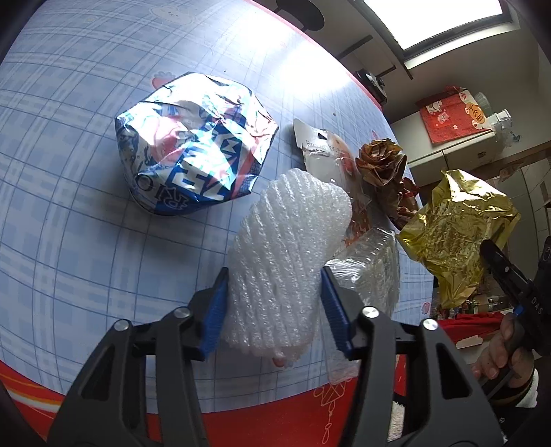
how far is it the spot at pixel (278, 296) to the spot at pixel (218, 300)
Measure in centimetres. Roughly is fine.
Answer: 3
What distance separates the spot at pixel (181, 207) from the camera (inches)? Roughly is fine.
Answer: 4
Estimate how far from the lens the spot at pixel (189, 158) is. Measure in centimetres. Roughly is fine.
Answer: 9
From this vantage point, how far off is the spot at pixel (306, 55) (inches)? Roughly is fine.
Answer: 12
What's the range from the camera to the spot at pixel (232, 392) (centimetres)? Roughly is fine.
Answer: 10
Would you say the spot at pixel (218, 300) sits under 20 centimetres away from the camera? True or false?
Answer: true
